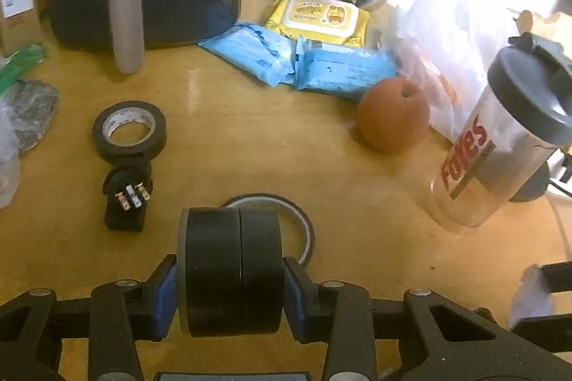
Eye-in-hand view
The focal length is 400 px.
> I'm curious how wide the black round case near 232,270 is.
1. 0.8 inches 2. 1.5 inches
2
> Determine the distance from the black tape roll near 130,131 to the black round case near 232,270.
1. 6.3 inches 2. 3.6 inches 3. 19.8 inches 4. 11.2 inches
4
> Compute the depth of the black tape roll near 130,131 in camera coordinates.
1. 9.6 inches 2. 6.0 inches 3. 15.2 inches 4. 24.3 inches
3
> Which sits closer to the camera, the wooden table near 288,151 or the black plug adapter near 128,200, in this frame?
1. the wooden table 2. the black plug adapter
2
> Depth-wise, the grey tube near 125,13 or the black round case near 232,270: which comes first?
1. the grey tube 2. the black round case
2
